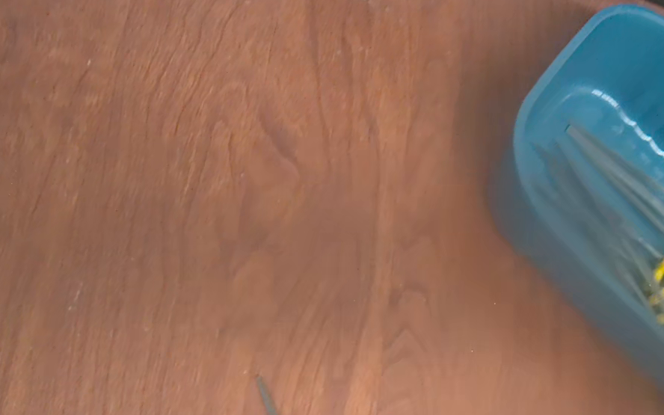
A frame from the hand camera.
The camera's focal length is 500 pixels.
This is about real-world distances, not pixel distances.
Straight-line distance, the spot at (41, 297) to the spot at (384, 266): 0.163 m.
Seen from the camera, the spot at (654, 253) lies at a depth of 0.304 m.
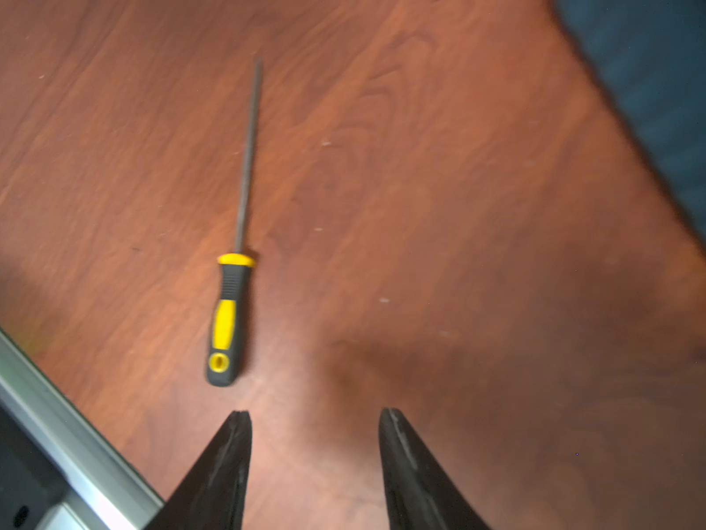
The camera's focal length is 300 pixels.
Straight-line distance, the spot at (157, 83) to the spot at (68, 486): 0.215 m.
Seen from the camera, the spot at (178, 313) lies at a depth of 0.151 m.
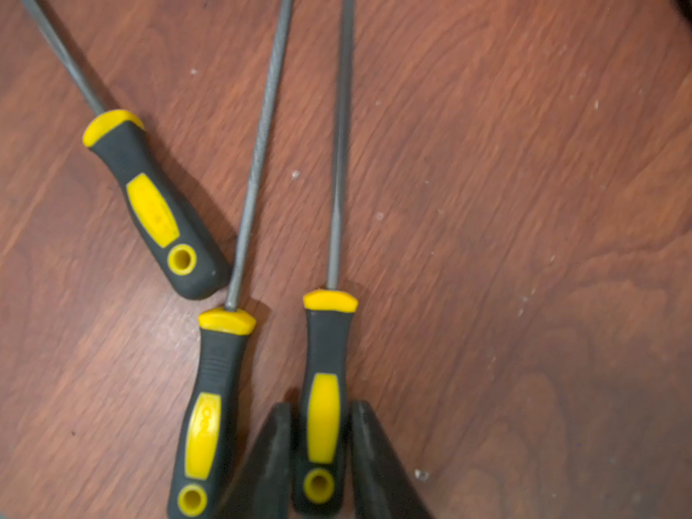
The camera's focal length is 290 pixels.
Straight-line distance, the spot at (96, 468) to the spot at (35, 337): 0.045 m.
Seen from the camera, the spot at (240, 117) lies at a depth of 0.097 m.
